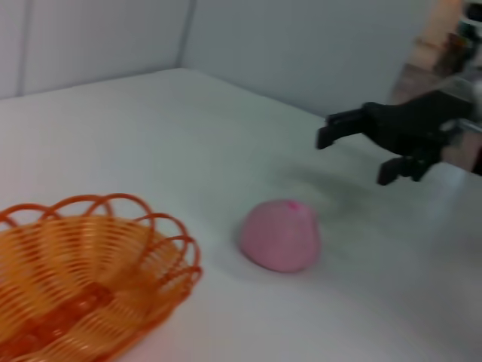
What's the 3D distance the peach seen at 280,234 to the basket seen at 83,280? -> Close to 13.6 centimeters.
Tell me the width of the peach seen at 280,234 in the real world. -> Something like 6.1 centimeters.
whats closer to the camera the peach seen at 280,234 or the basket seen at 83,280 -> Going with the basket.
